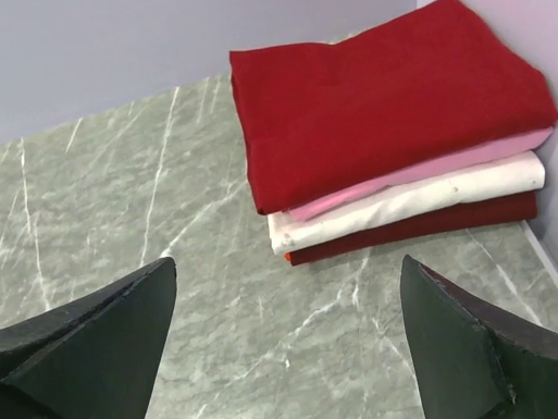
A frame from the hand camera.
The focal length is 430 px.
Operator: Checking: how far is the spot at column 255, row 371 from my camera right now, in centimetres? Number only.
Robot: 39.8
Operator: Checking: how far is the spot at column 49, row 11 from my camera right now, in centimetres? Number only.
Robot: 51.7
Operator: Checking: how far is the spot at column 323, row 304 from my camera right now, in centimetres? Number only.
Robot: 41.7
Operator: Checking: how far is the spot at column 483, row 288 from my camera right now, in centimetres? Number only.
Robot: 39.1
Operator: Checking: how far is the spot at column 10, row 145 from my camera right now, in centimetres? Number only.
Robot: 64.1
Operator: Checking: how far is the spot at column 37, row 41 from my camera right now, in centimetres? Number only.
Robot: 54.3
